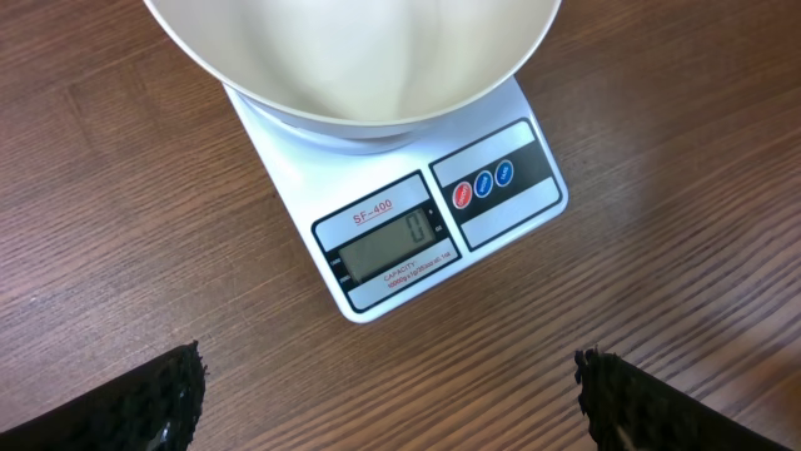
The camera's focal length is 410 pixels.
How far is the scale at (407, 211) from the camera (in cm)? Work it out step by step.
Actual size ~ 15.0 cm
Edges: (288, 209), (519, 89)
Size in pixels = sqrt((519 - 288)**2 + (209 - 89)**2) = 260 px
Depth = focal length * actual size / size in pixels = 410 * 15.0 / 260 = 23.7 cm
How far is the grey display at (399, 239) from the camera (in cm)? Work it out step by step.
Actual size ~ 5.1 cm
Edges: (347, 267), (429, 223)
Size in pixels = sqrt((429 - 347)**2 + (267 - 223)**2) = 93 px
Depth = focal length * actual size / size in pixels = 410 * 5.1 / 93 = 22.5 cm
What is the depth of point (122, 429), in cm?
6.8
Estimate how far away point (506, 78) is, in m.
0.150
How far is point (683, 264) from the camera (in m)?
0.272
